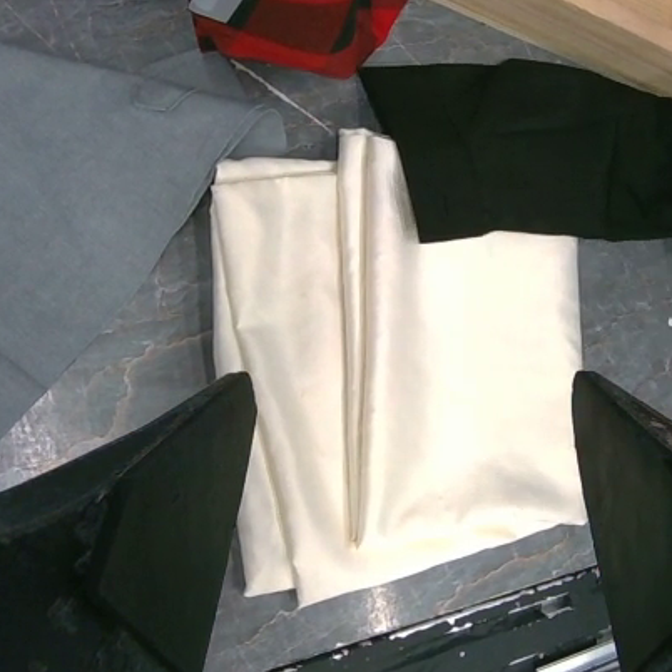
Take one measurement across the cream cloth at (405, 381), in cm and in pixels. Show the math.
Actual size ≈ 24.6 cm
Endpoints: (371, 133), (431, 565)
Size in the image = √((431 - 371)² + (565 - 133)²) = 436 px
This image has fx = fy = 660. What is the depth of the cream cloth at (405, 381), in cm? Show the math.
Depth = focal length × actual size / size in the image = 660 × 24.6 / 436 = 37.2 cm
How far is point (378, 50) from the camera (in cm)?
40.4
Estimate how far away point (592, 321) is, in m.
0.44
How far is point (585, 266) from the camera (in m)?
0.45
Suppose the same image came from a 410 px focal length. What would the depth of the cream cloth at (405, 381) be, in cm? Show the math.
Depth = focal length × actual size / size in the image = 410 × 24.6 / 436 = 23.1 cm
